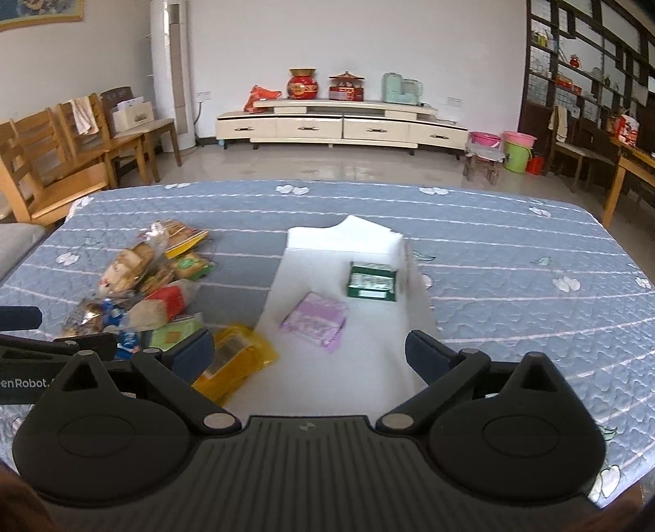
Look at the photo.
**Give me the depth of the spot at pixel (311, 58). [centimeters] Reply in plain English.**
Seen from the camera, the spot at pixel (311, 58) lies at a depth of 219.0 cm.

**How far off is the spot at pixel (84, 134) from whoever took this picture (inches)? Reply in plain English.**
The z-distance from the camera to the spot at pixel (84, 134) is 61.4 in.

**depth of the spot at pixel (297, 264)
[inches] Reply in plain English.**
Looking through the camera, the spot at pixel (297, 264) is about 14.6 in away.

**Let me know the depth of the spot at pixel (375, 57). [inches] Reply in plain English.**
The z-distance from the camera to the spot at pixel (375, 57) is 83.1 in.

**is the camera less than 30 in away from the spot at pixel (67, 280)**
Yes.

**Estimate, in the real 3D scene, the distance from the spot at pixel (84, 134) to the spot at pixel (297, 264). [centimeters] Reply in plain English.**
The direct distance between the spot at pixel (84, 134) and the spot at pixel (297, 264) works out to 219.5 cm.

